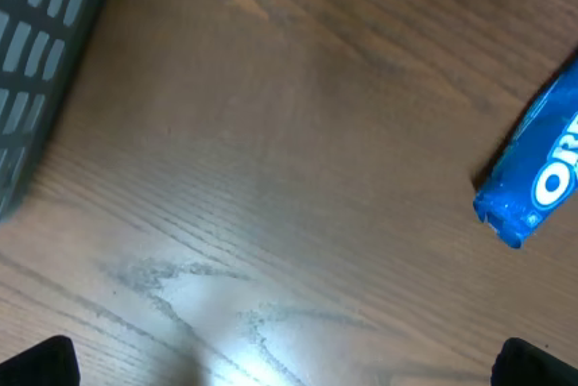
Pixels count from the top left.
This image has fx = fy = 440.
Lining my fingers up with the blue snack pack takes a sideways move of 0.200 m to the right.
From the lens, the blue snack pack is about 0.294 m away.
